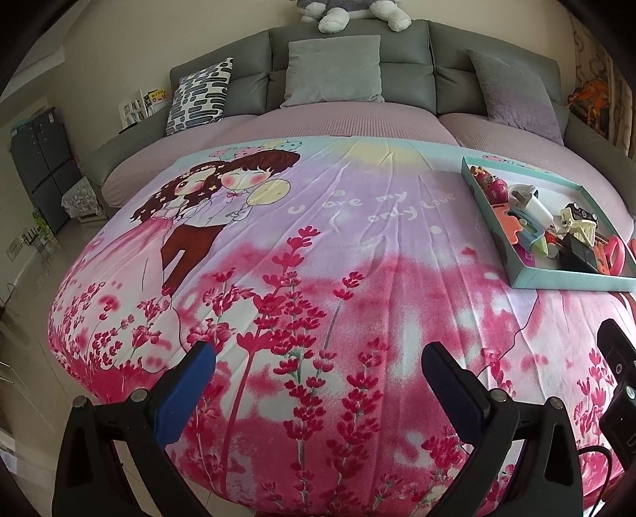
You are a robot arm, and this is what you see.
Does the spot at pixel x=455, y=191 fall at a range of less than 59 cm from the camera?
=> Yes
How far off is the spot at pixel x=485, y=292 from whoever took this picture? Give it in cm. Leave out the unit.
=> 17.4
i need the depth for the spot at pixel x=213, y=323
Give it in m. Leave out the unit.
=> 0.188
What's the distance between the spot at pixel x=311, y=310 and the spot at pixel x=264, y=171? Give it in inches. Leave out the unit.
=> 11.1
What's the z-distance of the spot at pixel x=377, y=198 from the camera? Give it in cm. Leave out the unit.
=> 28.8
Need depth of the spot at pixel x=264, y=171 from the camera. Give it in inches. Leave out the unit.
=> 14.6
